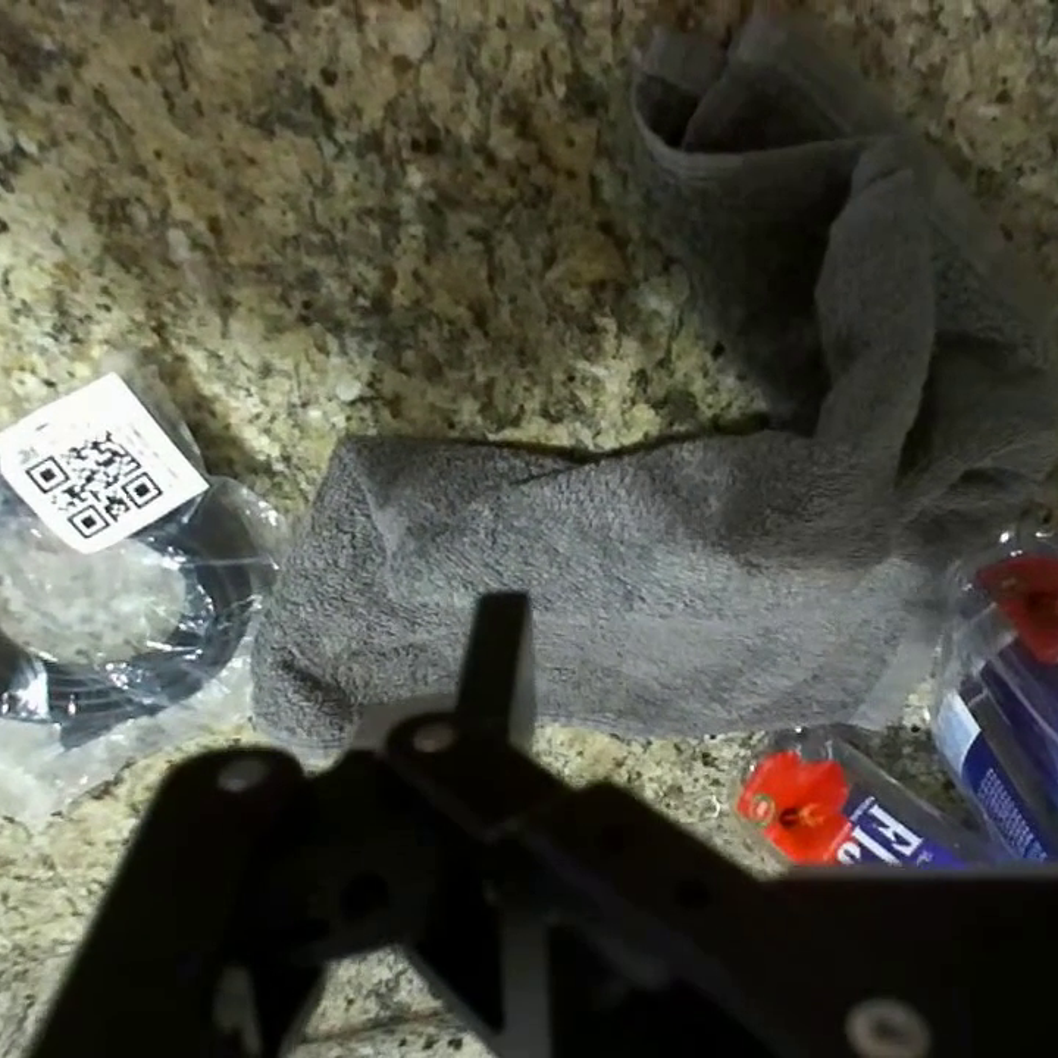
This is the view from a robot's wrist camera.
Edge to edge, the square white code label spans 5.1 centimeters.
The square white code label sits 36.6 centimeters from the camera.
The distance from the camera to the speckled brown granite counter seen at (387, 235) comes out to 37.5 centimeters.
